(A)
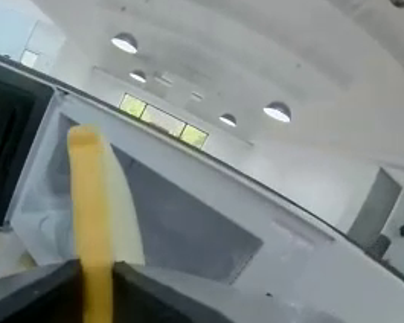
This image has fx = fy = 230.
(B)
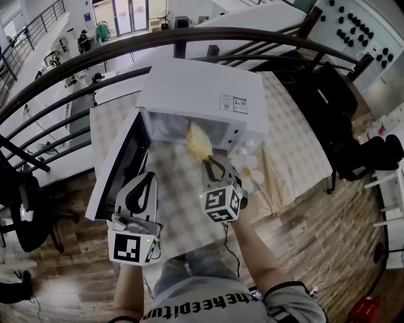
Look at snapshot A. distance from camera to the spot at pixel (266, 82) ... 5.8m
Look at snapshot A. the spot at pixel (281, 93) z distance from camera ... 6.0m
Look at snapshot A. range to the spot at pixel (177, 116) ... 7.9m
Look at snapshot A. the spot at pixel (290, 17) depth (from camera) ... 3.6m
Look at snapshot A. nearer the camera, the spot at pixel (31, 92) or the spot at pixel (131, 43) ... The spot at pixel (31, 92)
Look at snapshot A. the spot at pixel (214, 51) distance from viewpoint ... 5.3m
